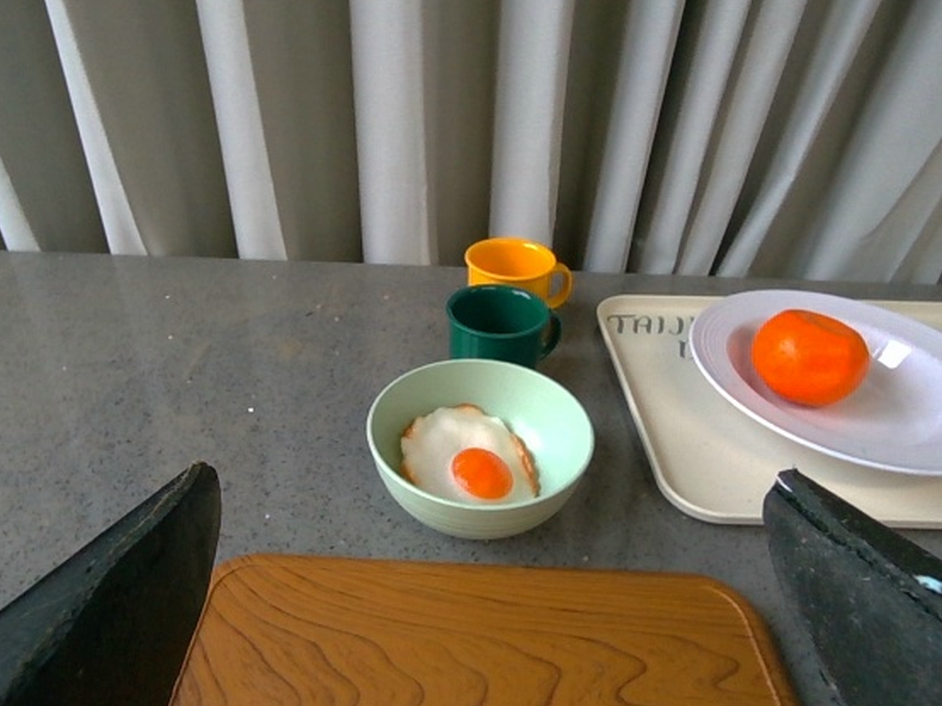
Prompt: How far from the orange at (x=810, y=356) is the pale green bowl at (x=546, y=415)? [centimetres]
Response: It's about 19.7cm.

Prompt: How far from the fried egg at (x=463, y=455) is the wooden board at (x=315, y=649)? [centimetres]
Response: It's about 14.3cm.

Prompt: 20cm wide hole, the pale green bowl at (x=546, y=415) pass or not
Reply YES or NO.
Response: YES

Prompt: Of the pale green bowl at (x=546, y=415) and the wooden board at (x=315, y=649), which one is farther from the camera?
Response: The pale green bowl, it's more distant.

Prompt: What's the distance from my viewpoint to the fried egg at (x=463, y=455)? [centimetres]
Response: Its depth is about 41.5cm.

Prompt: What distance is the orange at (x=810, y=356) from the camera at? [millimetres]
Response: I'd estimate 468mm.

